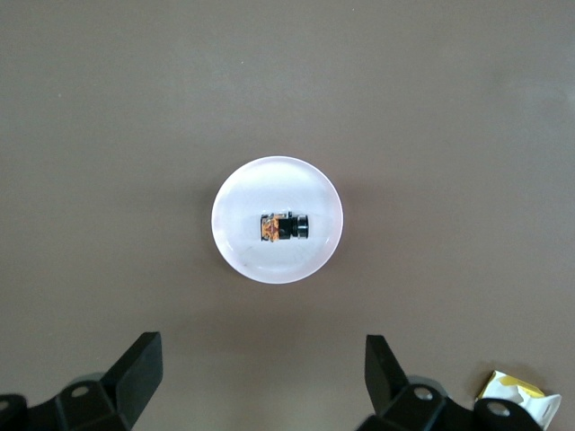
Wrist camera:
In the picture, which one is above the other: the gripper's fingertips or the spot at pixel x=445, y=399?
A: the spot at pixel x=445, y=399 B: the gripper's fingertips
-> B: the gripper's fingertips
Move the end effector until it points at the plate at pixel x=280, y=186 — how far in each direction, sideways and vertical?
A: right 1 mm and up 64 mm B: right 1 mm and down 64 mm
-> A: right 1 mm and up 64 mm
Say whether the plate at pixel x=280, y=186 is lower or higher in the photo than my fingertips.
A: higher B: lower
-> A: higher
